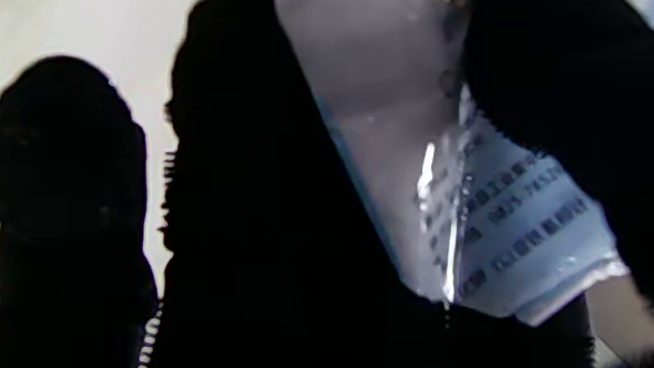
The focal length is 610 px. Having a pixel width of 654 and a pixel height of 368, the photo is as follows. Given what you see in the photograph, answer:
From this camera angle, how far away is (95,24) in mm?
576

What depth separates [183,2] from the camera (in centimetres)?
59.5

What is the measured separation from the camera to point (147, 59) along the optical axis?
597 millimetres

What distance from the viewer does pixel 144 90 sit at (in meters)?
0.603

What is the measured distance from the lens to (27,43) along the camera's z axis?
0.562 m

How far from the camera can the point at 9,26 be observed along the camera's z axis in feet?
1.819
